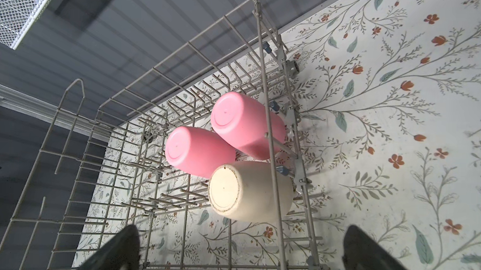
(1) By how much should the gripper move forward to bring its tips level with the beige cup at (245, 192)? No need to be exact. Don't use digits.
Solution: eleven centimetres
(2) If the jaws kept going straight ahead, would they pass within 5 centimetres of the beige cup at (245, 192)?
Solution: no
